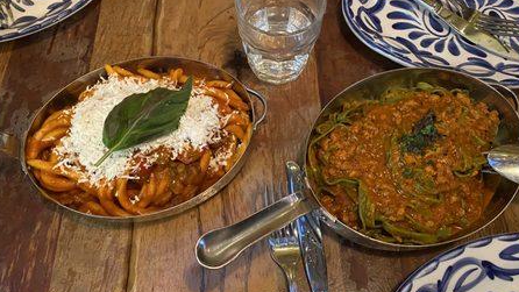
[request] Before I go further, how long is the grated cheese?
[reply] 134 mm
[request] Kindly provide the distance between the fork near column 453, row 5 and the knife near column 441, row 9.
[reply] 21 mm
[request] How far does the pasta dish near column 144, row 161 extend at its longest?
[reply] 178 mm
